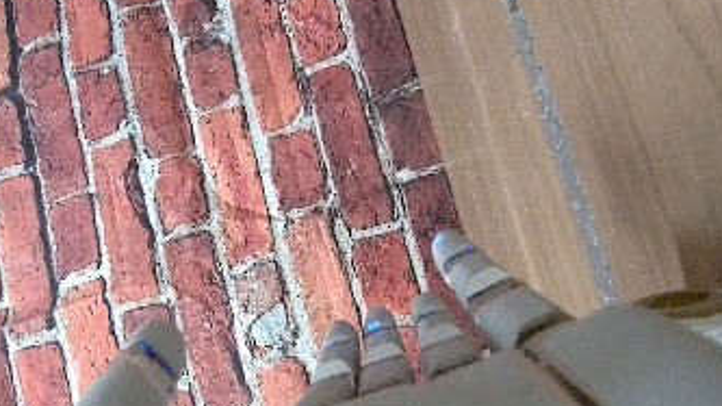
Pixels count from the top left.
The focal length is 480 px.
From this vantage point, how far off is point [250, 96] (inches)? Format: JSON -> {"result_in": 23.0}
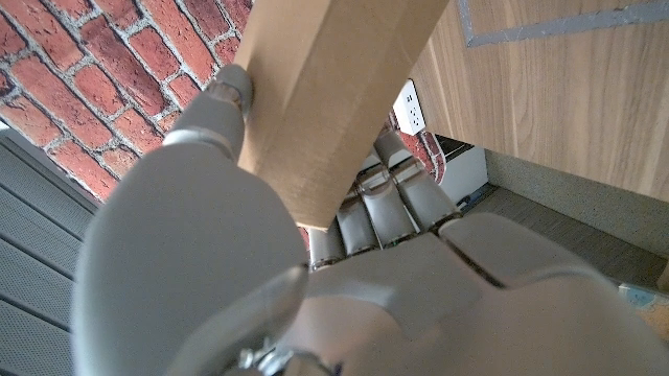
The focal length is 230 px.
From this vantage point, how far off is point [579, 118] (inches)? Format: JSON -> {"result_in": 13.2}
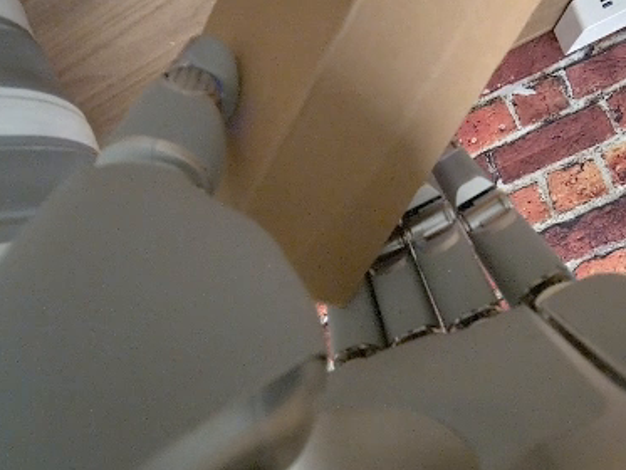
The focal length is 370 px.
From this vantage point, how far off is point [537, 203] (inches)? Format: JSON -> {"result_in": 22.0}
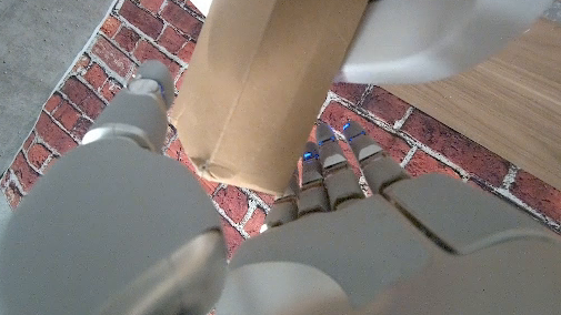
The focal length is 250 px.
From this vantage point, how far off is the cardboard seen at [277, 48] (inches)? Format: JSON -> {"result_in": 4.4}
